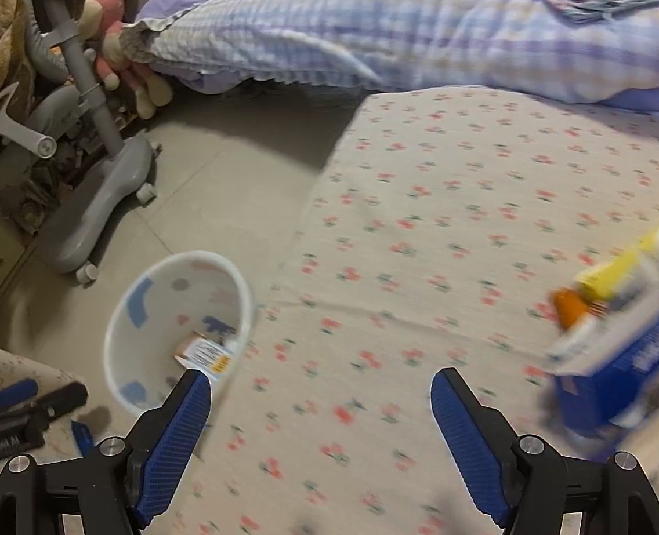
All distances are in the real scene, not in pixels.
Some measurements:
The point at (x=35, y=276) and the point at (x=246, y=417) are 141.1 cm apart.
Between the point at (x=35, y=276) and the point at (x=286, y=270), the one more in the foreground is the point at (x=286, y=270).
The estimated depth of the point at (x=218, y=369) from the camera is 39.7 cm.
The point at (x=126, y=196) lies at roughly 111.7 cm from the camera.
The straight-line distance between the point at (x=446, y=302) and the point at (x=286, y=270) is 14.3 cm.
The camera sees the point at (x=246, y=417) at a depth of 24.7 cm.
